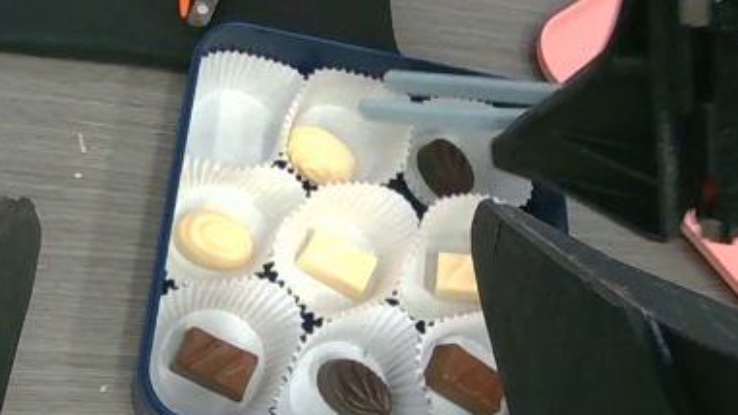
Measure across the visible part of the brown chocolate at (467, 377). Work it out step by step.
Actual size ≈ 2.2 cm
Edge pixels: (454, 401), (478, 359)
Apparent size = √((478 - 454)² + (401 - 359)²) = 48 px
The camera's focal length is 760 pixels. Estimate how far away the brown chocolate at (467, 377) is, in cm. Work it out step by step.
Depth = focal length · actual size / apparent size = 760 · 2.2 / 48 = 34.8 cm
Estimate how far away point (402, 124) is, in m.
0.389
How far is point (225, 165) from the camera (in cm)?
36.9
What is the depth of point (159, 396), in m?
0.320
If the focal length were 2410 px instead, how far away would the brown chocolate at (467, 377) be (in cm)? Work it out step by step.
Depth = focal length · actual size / apparent size = 2410 · 2.2 / 48 = 110.5 cm
